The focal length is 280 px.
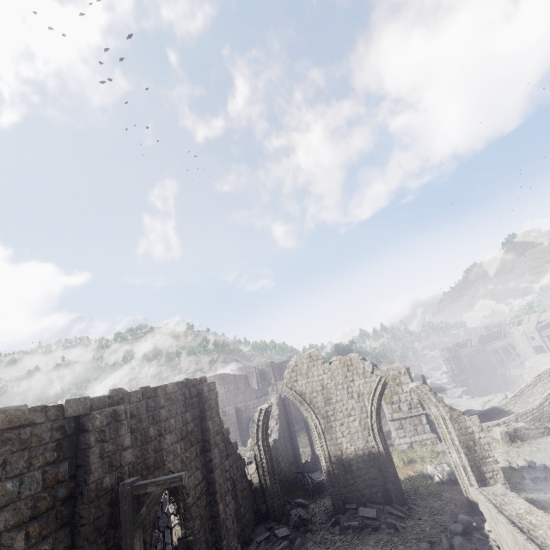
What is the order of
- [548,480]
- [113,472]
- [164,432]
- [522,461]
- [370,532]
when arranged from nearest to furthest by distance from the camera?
[113,472], [164,432], [370,532], [548,480], [522,461]

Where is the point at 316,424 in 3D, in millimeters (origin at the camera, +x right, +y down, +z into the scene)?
(2156, 7713, 14227)

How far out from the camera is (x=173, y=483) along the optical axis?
19.5 feet

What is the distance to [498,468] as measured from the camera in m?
12.0

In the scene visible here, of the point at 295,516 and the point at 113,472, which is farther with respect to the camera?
the point at 295,516

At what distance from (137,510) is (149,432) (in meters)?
2.73

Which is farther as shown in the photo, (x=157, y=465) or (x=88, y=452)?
(x=157, y=465)

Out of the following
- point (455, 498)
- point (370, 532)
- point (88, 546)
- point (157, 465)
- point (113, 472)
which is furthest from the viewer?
point (455, 498)

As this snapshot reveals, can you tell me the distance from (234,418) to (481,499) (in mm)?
32585

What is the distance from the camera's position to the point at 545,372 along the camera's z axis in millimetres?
24797

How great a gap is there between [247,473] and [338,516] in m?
4.71

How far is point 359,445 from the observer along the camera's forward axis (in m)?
13.6

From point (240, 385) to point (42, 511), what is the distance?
55.1m

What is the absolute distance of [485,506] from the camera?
8328mm

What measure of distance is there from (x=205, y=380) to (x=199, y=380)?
1.55 ft

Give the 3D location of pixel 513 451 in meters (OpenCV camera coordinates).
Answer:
(15.76, 11.67, 18.17)

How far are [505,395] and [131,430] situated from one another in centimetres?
3889

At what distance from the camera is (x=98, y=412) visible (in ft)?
22.4

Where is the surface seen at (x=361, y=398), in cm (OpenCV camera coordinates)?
(444, 634, 1413)

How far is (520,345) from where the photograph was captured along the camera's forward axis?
59.8 meters

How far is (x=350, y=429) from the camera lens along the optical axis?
546 inches

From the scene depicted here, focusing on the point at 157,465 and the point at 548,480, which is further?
the point at 548,480

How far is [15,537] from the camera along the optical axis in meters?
4.96
